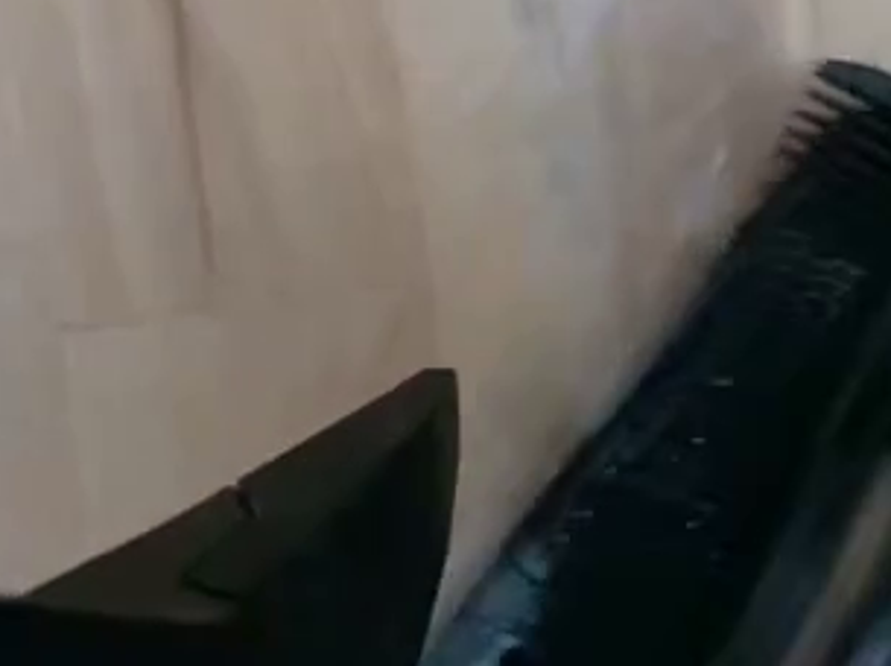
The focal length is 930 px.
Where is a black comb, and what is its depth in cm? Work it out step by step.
Position in the image: (603, 661)
Endpoints: (625, 396), (836, 538)
Apparent size = √((836 - 625)² + (538 - 396)²) = 254 px
Real size ≈ 3.3 cm
Depth = focal length · real size / apparent size = 930 · 3.3 / 254 = 12.1 cm
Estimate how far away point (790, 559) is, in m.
0.12
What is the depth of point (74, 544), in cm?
14.6
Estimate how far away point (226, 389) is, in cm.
14.1
